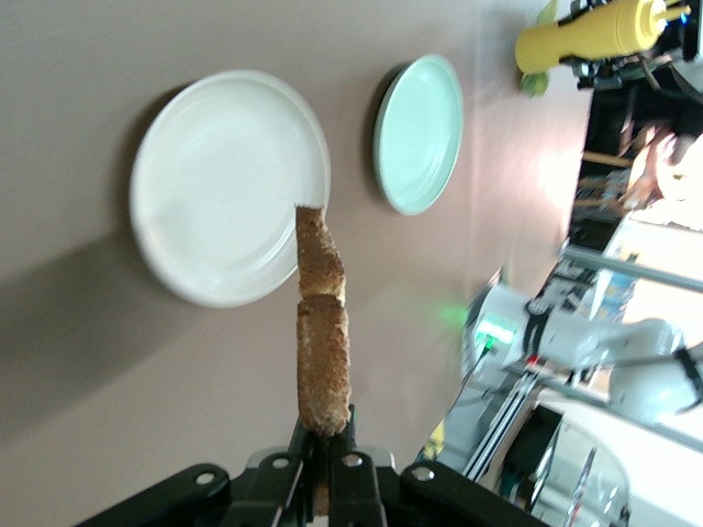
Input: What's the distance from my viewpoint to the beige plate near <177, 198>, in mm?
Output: Approximately 338 millimetres.
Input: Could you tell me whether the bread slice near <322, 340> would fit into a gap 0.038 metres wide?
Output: Yes.
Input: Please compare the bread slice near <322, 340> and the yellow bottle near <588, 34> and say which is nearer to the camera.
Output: The bread slice.
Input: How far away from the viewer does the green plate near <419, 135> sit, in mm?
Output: Approximately 607 millimetres.
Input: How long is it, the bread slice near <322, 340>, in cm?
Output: Approximately 4.5 centimetres.
